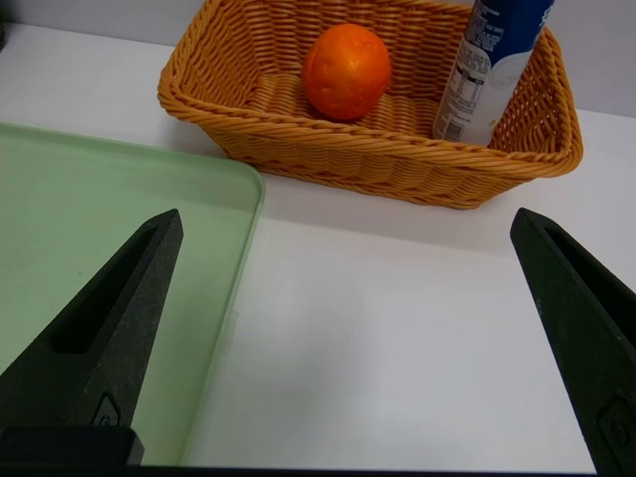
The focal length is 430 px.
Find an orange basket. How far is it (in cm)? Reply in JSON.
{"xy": [229, 90], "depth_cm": 38.1}
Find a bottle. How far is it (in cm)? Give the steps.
Pixel: (506, 20)
Edge pixels: (456, 56), (519, 78)
Size in the image = √((519 - 456)² + (78 - 56)²) = 67 px
Real size ≈ 4.6 cm
Depth = focal length × real size / size in the image = 430 × 4.6 / 67 = 29.5 cm
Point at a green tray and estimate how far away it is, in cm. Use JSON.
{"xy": [53, 193], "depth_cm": 34.3}
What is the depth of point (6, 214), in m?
0.330
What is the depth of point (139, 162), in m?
0.366
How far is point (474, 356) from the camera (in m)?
0.288
